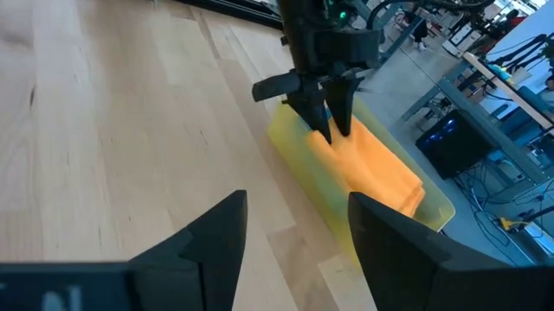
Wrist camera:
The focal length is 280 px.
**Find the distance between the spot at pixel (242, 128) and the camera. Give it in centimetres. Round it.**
Maybe 40 cm.

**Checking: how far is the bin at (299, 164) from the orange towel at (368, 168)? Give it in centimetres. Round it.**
It comes to 9 cm.

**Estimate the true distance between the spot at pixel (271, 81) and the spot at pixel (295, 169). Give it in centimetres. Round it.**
Close to 13 cm.

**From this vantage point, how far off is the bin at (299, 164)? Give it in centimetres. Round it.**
Estimated at 38 cm.

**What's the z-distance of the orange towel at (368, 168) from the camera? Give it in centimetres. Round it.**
Its depth is about 36 cm.

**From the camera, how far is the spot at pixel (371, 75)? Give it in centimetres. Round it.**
It's roughly 359 cm from the lens.

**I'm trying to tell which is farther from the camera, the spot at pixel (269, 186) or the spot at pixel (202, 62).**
Looks like the spot at pixel (202, 62).

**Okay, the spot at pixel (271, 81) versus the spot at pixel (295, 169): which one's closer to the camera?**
The spot at pixel (271, 81) is closest.

